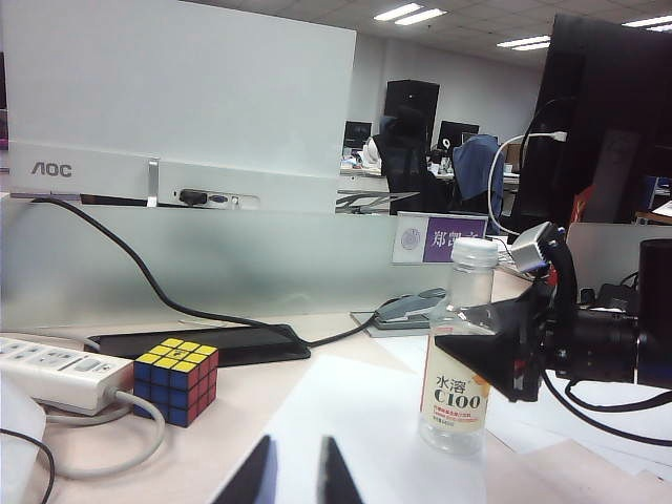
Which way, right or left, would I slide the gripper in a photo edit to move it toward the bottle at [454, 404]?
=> Right.
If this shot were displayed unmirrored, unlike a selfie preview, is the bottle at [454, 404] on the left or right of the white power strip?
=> Right.
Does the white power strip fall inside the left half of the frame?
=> Yes.
